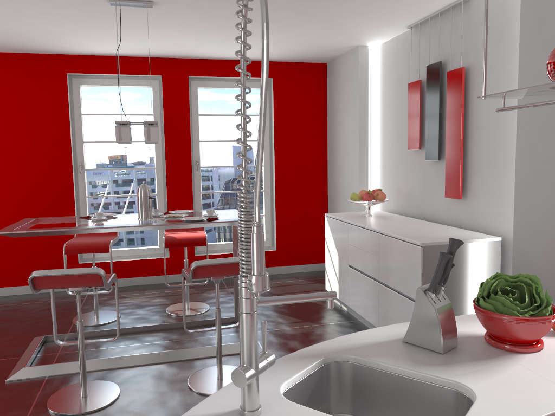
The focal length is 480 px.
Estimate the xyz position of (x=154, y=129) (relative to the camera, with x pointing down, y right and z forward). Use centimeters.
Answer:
(-57, -90, 350)

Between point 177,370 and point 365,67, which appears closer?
point 177,370

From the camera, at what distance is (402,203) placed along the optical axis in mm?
4683

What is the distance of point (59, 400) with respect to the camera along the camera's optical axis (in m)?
2.90

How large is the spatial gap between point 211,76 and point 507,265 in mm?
3798

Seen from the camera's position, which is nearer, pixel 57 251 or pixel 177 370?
pixel 177 370

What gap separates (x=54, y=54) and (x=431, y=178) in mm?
4104

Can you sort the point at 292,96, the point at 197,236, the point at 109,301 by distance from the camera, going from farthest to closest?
1. the point at 292,96
2. the point at 109,301
3. the point at 197,236

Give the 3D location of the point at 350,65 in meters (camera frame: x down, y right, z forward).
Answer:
(-1.55, 0.80, 5.23)

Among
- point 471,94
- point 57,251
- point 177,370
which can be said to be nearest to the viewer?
point 177,370

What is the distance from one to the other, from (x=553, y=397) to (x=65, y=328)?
13.1 ft

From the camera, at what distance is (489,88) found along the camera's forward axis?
3418 millimetres

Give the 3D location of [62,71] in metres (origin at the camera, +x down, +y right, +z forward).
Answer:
(-1.48, -2.33, 5.19)

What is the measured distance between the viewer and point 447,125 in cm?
382

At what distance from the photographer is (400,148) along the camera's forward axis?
184 inches

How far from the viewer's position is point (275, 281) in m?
5.64

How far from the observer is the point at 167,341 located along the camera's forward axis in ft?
12.6

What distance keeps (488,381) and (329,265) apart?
3585mm

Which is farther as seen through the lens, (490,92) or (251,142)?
(251,142)

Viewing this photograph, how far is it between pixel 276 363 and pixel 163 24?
3.57 m

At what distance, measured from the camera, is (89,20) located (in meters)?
3.96

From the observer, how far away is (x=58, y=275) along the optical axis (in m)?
2.62

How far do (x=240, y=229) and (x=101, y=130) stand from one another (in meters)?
4.94
